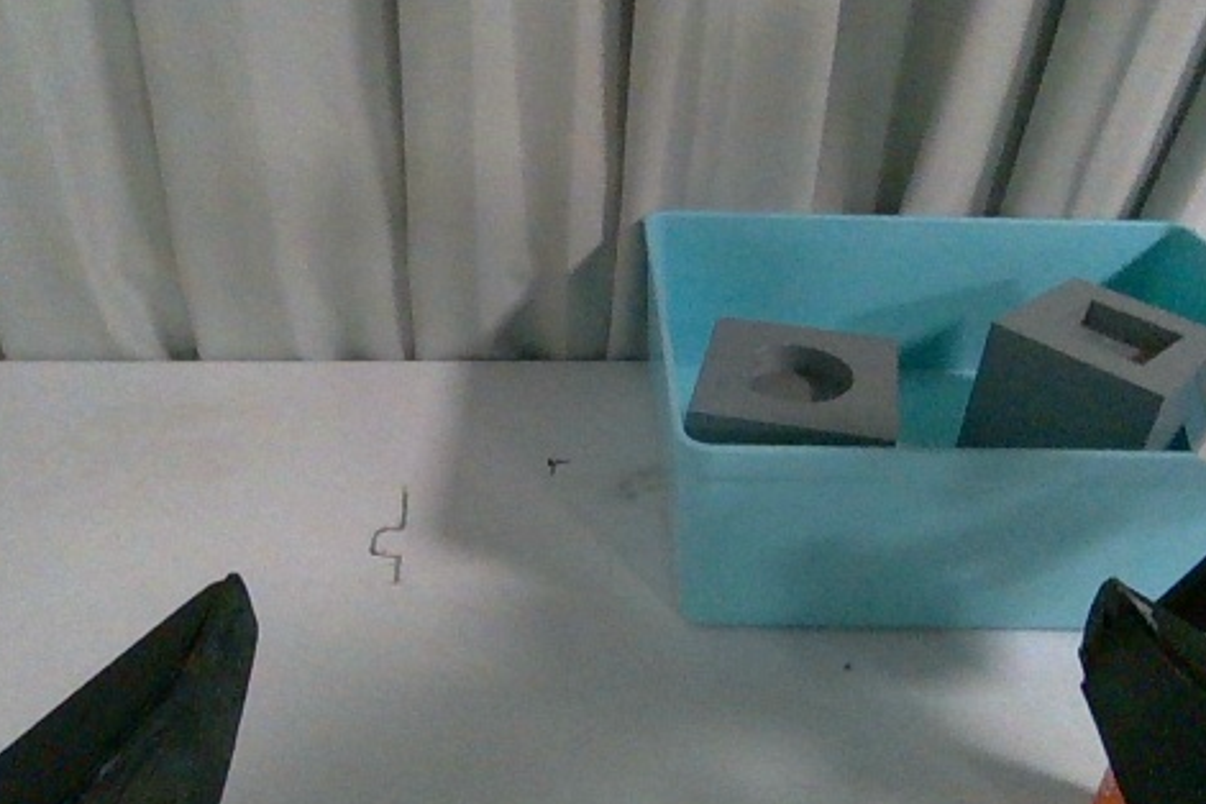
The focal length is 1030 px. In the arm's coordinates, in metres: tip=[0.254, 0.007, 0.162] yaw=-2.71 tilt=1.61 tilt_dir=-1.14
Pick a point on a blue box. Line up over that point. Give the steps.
Blue box: pixel (943, 544)
Spot straight below the gripper: below the image
Offset right in the image ≈ 0.159 m
Offset up in the image ≈ 0.261 m
Image right, in the arm's axes = (cos(yaw), sin(yaw)) = (cos(-2.71), sin(-2.71)) = (-0.908, -0.418)
Image up, in the arm's axes = (-sin(yaw), cos(yaw)) = (0.418, -0.908)
Move = offset right × image right + offset up × image up = 0.159 × (-0.908, -0.418) + 0.261 × (0.418, -0.908) = (-0.035, -0.303) m
Target = tip + move = (0.254, 0.007) + (-0.035, -0.303) = (0.219, -0.296) m
Length of the move = √((-0.035)² + (-0.303)²) = 0.305 m
Lined up already (within 0.02 m)? 0.305 ≥ 0.02, so no
